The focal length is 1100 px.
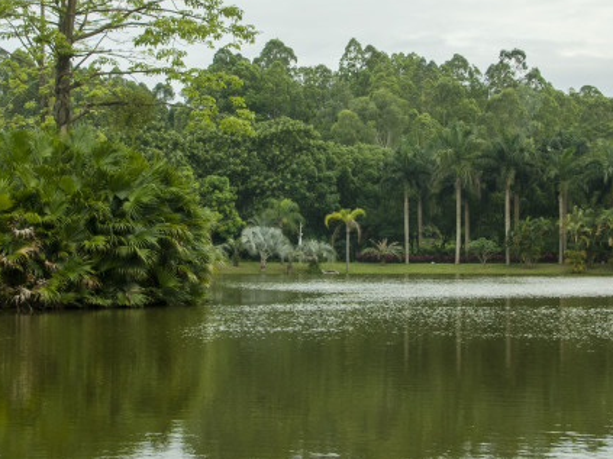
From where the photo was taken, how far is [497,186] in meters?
59.5

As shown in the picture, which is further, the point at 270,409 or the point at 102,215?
the point at 102,215

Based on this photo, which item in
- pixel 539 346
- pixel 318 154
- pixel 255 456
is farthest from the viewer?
pixel 318 154

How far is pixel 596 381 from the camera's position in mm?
10193

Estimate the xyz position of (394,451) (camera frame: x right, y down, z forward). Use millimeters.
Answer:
(561, 1392, 7011)

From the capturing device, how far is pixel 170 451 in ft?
23.2

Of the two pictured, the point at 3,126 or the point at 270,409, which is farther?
the point at 3,126

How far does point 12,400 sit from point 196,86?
51.7ft

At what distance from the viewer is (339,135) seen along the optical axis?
7709 cm

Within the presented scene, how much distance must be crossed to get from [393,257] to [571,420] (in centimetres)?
5361

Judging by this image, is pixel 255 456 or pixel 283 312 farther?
pixel 283 312

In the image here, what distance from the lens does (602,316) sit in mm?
18673

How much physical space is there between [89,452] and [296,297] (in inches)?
748

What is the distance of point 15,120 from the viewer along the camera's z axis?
23978 millimetres

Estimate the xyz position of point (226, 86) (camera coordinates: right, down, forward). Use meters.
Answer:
(-1.80, -3.25, 24.88)

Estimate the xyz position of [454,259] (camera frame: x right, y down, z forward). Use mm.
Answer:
(8275, 1689, 61347)

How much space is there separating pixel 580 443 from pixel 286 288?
24.5 m

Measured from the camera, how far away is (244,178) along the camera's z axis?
61.3 m

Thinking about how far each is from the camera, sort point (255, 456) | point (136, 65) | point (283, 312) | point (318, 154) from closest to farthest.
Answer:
1. point (255, 456)
2. point (283, 312)
3. point (136, 65)
4. point (318, 154)

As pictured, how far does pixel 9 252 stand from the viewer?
20486 mm

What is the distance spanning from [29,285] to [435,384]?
12499 mm

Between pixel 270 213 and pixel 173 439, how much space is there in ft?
158

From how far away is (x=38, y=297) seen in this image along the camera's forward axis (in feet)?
67.9
